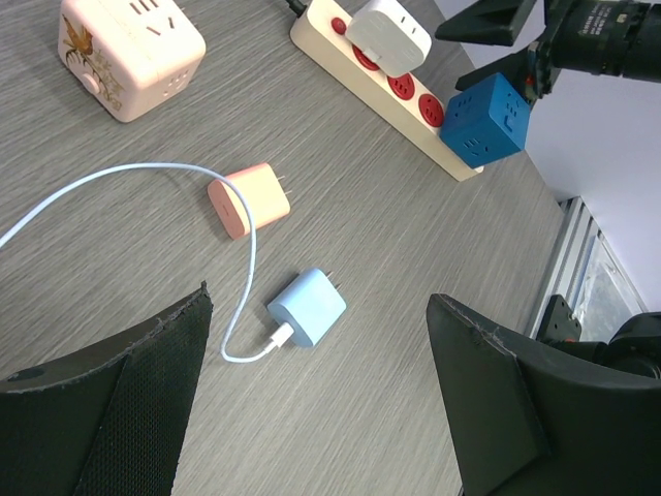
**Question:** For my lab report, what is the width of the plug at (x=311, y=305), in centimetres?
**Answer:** 4.3 centimetres

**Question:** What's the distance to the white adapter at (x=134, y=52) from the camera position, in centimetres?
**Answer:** 22.2 centimetres

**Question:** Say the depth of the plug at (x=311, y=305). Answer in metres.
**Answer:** 0.290 metres

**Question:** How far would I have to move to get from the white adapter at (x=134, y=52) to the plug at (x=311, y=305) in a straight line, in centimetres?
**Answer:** 18.9 centimetres

